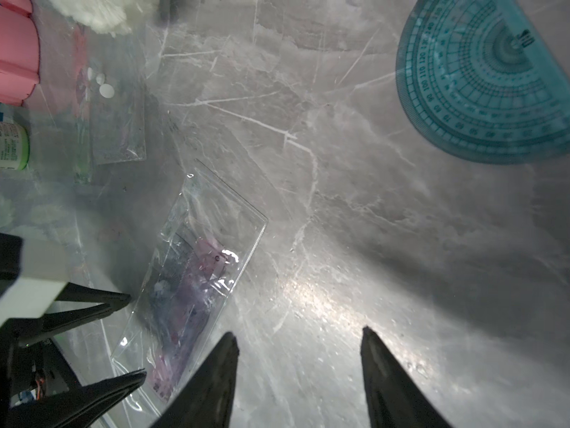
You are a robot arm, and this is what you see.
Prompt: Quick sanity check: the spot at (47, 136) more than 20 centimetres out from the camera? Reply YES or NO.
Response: YES

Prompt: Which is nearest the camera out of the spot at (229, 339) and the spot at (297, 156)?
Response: The spot at (229, 339)

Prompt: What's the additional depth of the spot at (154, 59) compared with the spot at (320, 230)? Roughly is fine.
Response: 7 centimetres

